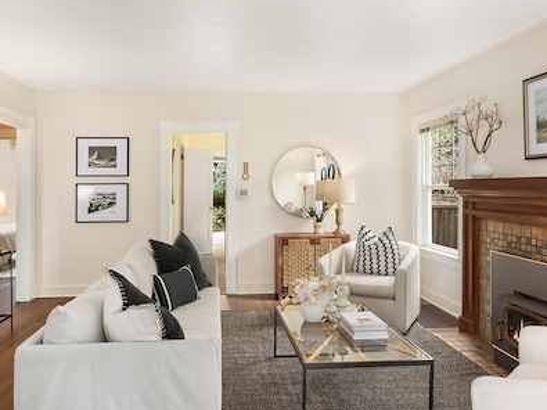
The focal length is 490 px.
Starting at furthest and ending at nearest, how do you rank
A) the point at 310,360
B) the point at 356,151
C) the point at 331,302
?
the point at 356,151
the point at 331,302
the point at 310,360

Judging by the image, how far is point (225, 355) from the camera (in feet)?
11.8

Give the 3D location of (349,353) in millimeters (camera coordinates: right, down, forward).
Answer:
(392, 774, 2541)

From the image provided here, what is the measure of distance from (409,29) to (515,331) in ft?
7.59

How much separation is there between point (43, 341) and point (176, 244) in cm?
234

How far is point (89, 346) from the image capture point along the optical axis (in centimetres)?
179

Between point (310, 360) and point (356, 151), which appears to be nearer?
point (310, 360)

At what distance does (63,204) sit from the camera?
18.6 feet

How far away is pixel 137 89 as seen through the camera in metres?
5.64

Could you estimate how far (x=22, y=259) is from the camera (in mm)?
5484

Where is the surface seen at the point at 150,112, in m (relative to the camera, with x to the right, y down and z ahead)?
(-1.46, -1.08, 5.82)

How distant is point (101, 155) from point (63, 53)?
5.52 ft

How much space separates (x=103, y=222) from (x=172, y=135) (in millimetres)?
1392

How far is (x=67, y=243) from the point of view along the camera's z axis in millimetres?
5687

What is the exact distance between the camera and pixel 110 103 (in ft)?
18.9

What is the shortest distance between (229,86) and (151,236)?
1.96 meters

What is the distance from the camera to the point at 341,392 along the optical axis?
296cm

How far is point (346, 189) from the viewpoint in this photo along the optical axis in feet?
18.4

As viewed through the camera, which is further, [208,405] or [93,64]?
[93,64]

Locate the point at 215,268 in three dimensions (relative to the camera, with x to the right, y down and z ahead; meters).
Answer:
(-0.52, 0.56, 4.34)

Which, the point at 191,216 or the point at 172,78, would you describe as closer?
the point at 172,78

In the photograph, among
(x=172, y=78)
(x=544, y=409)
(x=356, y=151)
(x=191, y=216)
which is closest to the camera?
(x=544, y=409)

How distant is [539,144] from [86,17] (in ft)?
11.0
